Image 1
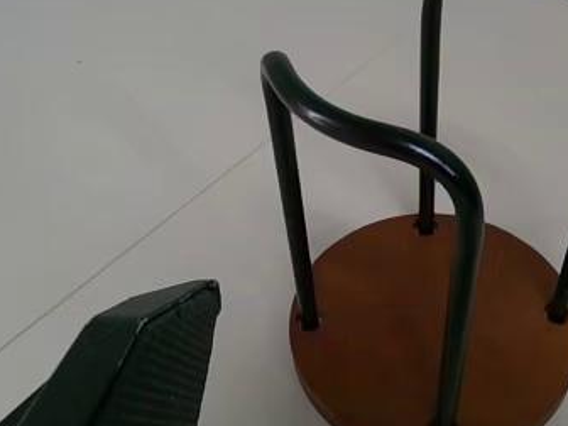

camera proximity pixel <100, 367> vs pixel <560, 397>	pixel <100, 367>
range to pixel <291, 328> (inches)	9.4
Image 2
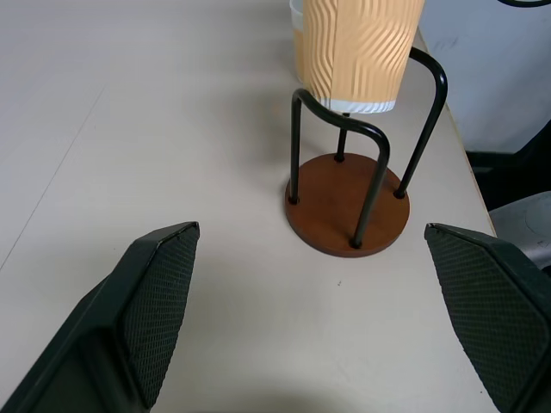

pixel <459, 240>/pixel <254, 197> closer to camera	pixel <459, 240>
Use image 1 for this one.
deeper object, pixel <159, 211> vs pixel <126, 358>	pixel <159, 211>
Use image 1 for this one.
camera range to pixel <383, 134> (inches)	4.8
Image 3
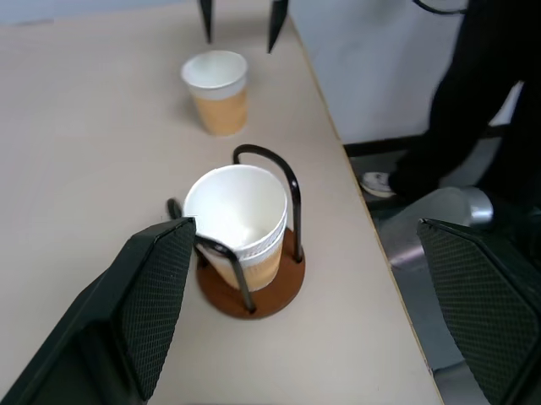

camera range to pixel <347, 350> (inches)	10.9
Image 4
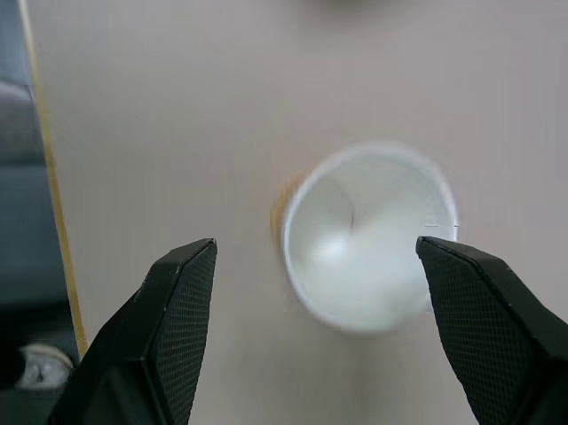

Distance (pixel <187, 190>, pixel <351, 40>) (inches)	5.4
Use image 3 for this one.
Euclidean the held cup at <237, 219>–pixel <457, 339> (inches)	8.0
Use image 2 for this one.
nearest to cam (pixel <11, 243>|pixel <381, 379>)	pixel <381, 379>
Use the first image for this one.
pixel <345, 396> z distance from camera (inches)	8.4
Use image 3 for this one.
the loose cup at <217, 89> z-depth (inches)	13.6
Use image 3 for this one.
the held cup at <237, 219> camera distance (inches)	10.7
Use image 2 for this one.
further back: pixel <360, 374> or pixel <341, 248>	pixel <341, 248>
